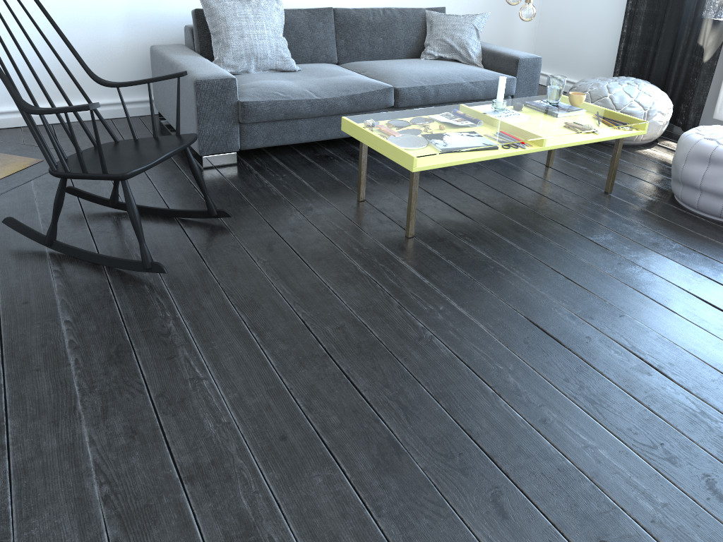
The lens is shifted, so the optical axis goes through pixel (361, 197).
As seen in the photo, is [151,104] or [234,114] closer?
[151,104]

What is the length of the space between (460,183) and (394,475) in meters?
1.98

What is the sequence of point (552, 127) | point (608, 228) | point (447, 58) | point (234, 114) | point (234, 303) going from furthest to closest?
point (552, 127) → point (447, 58) → point (234, 114) → point (608, 228) → point (234, 303)

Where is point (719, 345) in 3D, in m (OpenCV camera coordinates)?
(1.17, 0.49, 2.04)

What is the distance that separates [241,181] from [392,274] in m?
1.13

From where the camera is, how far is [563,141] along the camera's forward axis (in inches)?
112

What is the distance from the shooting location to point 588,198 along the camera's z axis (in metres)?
3.17

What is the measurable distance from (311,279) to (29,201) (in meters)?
1.44

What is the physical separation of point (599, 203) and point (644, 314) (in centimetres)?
102

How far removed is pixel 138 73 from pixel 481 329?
299 cm

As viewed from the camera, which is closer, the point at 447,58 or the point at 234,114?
the point at 234,114

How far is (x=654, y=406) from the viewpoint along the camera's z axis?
1751mm

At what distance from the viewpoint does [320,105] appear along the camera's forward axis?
11.3ft

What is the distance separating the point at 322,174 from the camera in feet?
10.8

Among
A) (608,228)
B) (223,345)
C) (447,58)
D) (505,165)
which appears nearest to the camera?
(223,345)

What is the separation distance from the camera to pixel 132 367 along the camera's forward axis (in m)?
1.80

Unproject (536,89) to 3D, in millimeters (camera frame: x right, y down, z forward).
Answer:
(1207, -741, 4276)

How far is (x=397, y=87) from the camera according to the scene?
12.1 feet

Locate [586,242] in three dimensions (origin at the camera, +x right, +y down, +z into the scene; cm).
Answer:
(98, 20, 270)

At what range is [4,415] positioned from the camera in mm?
1604

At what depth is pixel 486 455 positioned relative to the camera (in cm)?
157

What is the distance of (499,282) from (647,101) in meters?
2.23
